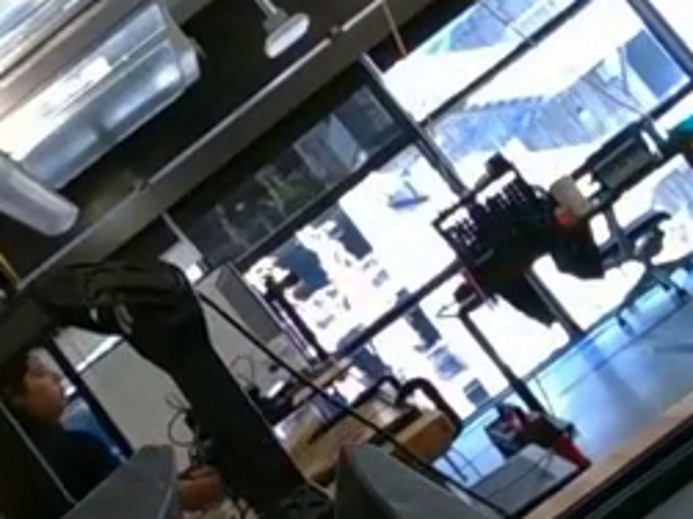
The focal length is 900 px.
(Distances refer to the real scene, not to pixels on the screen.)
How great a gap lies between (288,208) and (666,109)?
1759 millimetres

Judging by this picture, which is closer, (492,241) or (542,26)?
(492,241)

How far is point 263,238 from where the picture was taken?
173.27 inches

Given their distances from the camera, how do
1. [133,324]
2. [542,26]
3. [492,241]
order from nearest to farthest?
[133,324]
[492,241]
[542,26]

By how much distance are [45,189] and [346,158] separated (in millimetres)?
1479

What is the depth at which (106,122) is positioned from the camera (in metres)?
3.871

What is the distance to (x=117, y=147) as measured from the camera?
170.38 inches

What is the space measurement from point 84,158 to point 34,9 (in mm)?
845

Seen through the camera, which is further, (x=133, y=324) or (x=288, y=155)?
(x=288, y=155)

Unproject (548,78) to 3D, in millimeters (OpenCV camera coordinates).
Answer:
(912, -829, 4506)

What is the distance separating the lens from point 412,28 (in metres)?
4.530

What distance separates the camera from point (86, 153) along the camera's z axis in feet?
12.873

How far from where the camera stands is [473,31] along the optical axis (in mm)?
4526

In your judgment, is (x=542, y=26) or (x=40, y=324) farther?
(x=542, y=26)

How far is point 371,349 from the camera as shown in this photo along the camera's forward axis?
14.041ft

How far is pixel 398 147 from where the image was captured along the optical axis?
14.716ft

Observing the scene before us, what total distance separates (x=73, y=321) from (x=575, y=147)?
396.9 cm

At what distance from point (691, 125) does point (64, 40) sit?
2.714 meters

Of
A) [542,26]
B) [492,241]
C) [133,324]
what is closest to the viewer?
[133,324]

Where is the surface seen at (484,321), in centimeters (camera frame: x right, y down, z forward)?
(58.3, 27.8, 406.1)

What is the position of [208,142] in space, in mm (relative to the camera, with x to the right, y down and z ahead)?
(-672, -560, 4359)

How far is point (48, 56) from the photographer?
3.506 metres

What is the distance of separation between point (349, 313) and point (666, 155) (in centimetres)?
150.4
